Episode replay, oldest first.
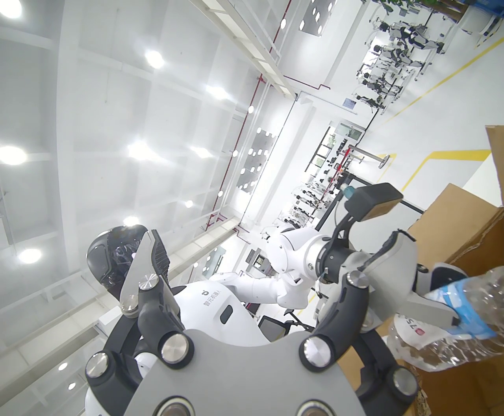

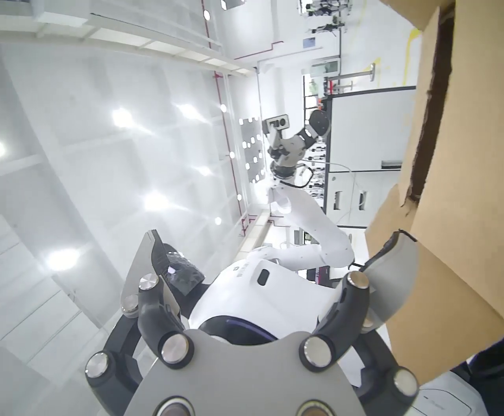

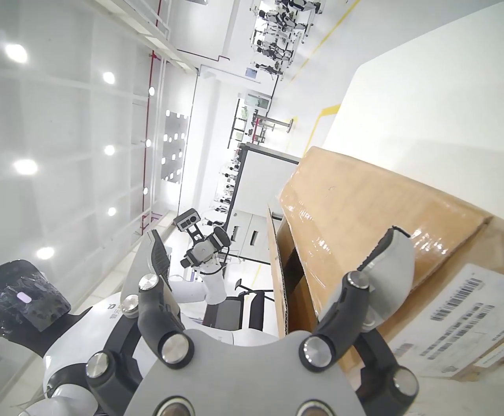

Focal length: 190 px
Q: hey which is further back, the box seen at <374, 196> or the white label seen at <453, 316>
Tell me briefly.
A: The box.
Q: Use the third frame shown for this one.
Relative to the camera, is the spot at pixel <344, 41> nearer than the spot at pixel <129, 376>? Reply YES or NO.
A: NO
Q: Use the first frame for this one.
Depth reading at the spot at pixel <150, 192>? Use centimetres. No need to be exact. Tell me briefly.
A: Approximately 383 centimetres.
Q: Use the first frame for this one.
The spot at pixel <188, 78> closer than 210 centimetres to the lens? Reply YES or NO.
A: NO
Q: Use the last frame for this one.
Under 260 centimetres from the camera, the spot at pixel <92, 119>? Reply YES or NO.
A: NO
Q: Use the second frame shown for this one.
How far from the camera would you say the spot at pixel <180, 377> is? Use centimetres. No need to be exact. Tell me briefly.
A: That's 5 centimetres.
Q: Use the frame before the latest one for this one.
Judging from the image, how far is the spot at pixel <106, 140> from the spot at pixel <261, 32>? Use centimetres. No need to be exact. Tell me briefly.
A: My estimate is 423 centimetres.
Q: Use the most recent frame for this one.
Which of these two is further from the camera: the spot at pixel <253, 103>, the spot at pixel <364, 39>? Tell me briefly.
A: The spot at pixel <253, 103> is further.
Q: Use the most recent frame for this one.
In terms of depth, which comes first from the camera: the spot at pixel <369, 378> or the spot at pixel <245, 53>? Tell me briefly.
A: The spot at pixel <369, 378> is closer to the camera.
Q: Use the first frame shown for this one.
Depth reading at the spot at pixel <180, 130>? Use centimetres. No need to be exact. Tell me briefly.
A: Roughly 375 centimetres from the viewpoint.
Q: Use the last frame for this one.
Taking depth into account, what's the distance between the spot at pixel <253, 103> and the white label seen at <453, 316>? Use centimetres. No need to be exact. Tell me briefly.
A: Just about 554 centimetres.
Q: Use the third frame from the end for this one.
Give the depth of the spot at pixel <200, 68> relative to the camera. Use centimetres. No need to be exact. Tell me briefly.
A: It's about 347 centimetres away.
